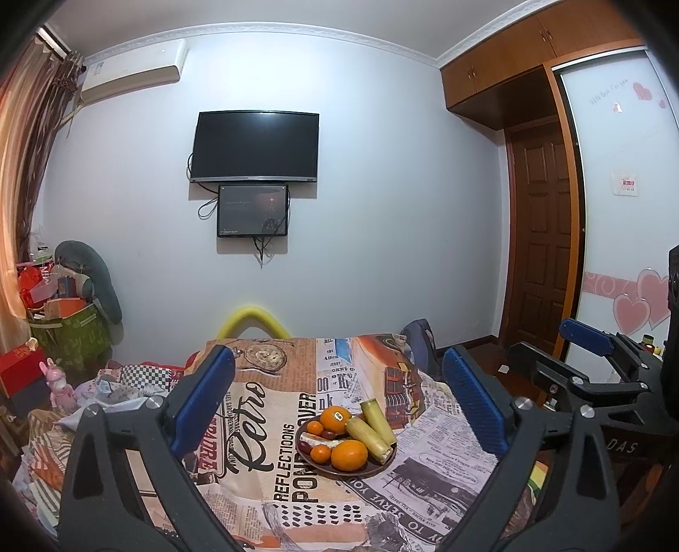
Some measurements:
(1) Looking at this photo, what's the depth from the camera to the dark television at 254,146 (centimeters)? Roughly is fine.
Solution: ~128 centimeters.
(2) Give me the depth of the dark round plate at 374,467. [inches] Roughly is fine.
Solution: ~14 inches.
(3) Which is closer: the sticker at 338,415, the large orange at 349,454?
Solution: The large orange.
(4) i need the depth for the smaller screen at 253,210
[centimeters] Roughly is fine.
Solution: ~133 centimeters.
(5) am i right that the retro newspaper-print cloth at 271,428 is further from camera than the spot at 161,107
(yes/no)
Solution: No.
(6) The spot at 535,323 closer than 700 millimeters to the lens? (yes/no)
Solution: No.
